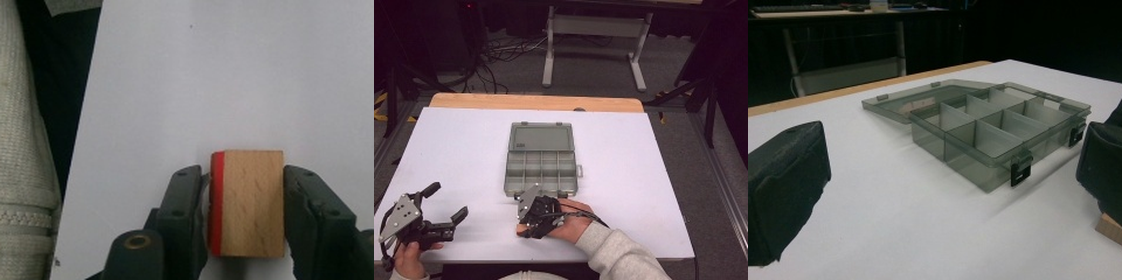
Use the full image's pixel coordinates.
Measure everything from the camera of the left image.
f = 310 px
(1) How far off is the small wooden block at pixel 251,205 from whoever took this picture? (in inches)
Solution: It's 3.4 inches away.
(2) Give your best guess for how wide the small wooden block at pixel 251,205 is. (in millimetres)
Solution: 20 millimetres
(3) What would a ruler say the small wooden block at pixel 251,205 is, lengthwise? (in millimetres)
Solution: Approximately 29 millimetres.
